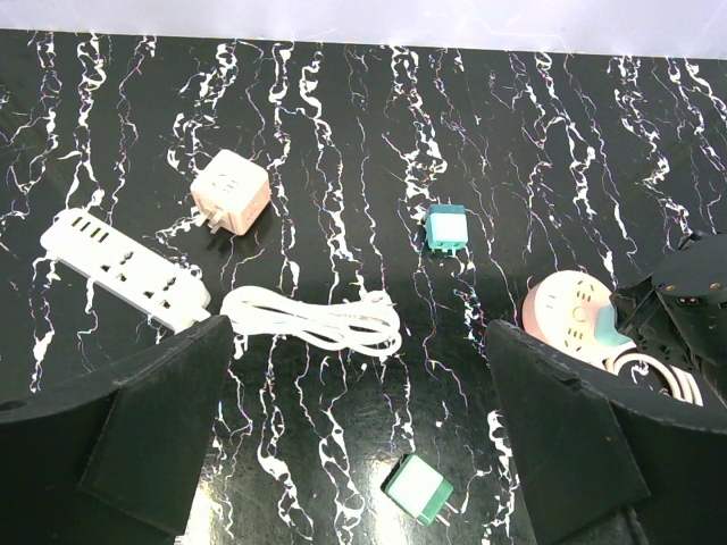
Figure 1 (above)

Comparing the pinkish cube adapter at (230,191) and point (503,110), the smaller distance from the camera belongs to the pinkish cube adapter at (230,191).
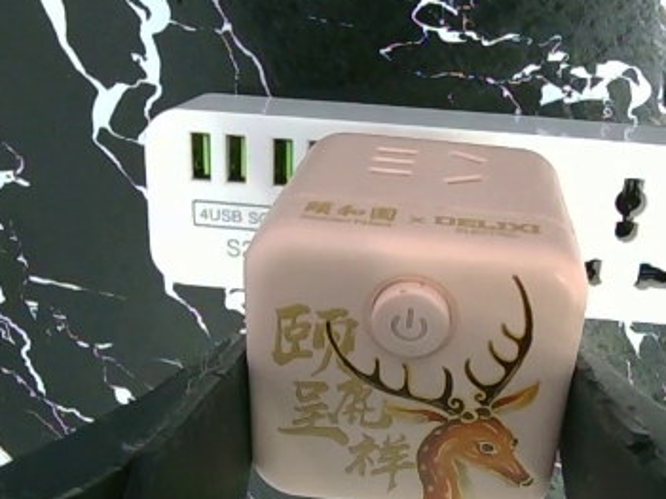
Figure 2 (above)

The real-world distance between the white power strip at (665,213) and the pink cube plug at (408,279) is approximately 99 mm.
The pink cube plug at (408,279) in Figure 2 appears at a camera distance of 118 mm.
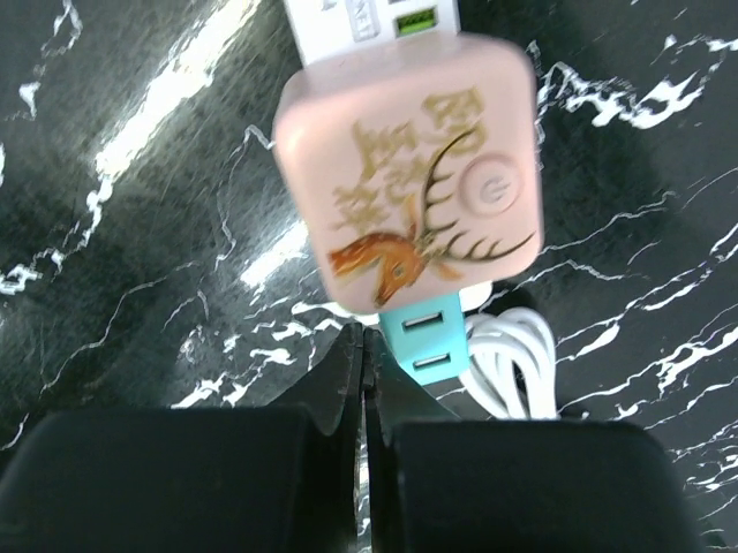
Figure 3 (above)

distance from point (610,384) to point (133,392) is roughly 279 mm
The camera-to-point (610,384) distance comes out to 268 mm.
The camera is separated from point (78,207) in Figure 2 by 242 mm.
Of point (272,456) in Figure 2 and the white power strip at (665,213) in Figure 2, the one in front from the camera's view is point (272,456) in Figure 2.
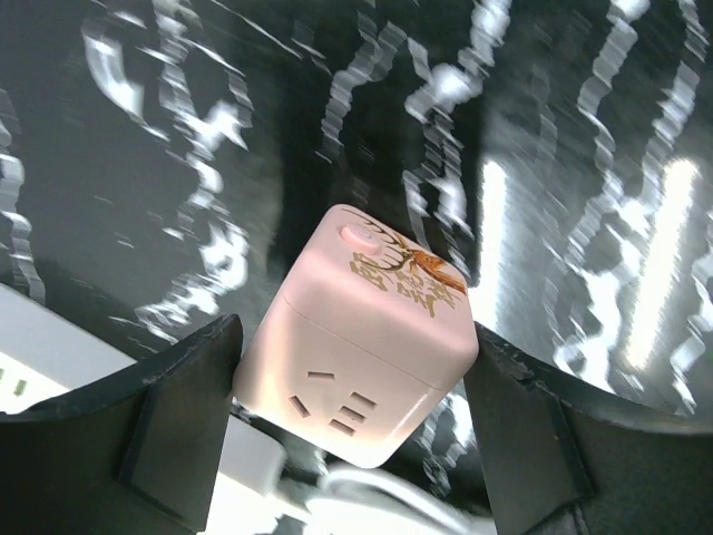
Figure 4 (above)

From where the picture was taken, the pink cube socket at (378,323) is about 111 mm away.
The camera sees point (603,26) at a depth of 133 mm.
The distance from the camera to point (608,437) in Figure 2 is 104 mm.
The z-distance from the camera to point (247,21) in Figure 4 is 141 mm.
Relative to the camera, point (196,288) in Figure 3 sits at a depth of 217 mm.
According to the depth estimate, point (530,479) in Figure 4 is 89 mm from the camera.
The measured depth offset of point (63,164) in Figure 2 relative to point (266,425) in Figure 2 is 106 mm.
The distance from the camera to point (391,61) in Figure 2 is 212 mm.
